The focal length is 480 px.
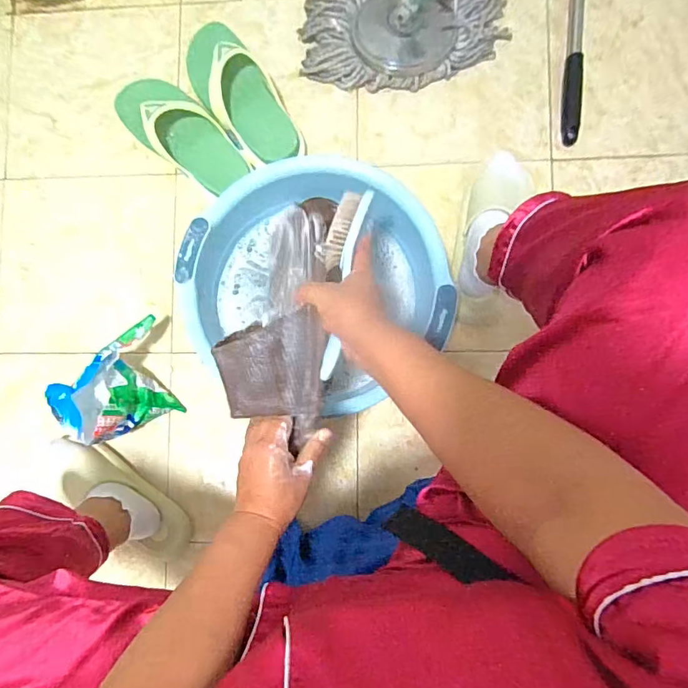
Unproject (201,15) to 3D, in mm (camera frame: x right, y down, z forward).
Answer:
(-257, -572, 888)

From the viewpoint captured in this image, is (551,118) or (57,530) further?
(551,118)

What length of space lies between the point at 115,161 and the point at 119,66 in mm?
161

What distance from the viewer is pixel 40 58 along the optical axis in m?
0.849

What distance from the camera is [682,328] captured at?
0.316 m

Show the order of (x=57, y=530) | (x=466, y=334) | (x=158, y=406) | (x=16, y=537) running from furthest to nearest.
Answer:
(x=466, y=334) > (x=158, y=406) > (x=57, y=530) > (x=16, y=537)

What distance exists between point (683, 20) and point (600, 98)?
161mm

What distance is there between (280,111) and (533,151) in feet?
1.373

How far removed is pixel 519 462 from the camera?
31.8 centimetres

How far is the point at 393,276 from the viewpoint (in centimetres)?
75.8

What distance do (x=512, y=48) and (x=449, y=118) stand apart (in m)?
0.159

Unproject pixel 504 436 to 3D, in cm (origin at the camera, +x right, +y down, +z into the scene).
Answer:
(10.7, 6.5, 33.2)

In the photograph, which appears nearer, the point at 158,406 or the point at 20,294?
the point at 158,406

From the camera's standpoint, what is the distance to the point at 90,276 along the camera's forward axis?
829mm

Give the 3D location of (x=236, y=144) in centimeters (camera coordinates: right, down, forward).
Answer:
(-18.2, -32.3, 81.3)

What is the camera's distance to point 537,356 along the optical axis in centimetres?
40.4

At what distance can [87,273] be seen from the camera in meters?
0.830

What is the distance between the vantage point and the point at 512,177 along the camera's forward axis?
789mm

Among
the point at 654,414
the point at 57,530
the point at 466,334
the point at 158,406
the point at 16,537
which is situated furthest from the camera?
the point at 466,334

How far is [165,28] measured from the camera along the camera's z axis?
87.3cm

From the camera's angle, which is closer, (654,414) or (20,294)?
(654,414)

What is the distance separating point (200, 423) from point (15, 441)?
330 millimetres

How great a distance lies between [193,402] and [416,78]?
0.652 m
